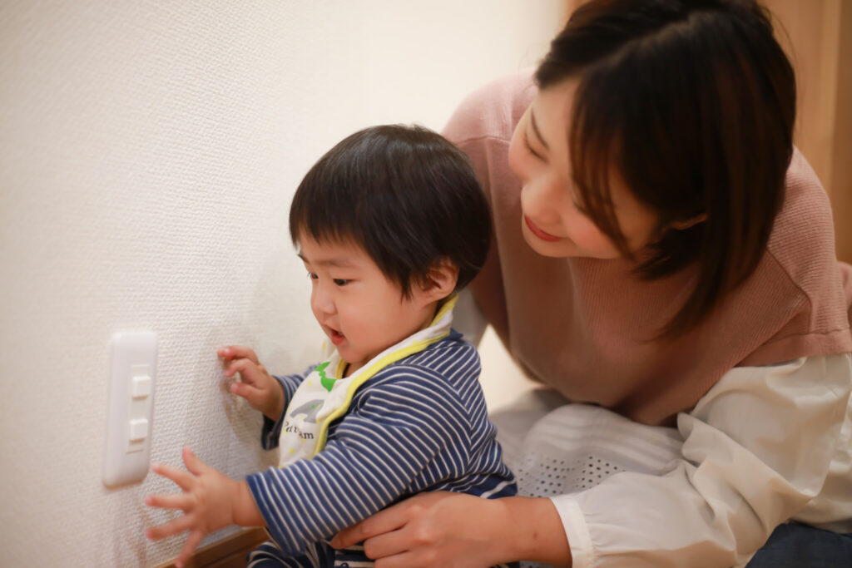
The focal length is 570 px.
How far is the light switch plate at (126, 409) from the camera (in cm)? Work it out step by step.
Edges: (134, 331), (125, 486)
Physical size ≈ 15.8 cm
Size in the image = √((134 − 125)² + (486 − 331)²) = 155 px
Depth = focal length × physical size / size in the image = 570 × 15.8 / 155 = 58.1 cm
